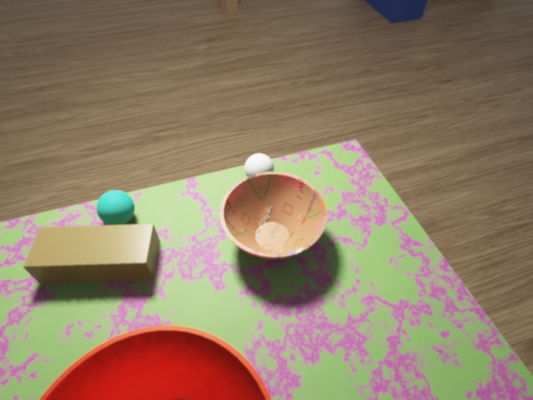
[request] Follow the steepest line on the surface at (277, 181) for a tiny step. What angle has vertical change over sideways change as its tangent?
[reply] ~66°
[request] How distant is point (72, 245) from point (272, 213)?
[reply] ~0.227m
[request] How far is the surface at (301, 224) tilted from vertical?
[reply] ~40°
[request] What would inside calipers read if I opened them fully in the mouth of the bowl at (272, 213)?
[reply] ~0.111m
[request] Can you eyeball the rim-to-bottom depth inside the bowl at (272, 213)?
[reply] ~0.050m
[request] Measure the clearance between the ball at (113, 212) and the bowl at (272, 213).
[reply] ~0.114m
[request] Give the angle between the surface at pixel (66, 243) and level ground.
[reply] ~0°
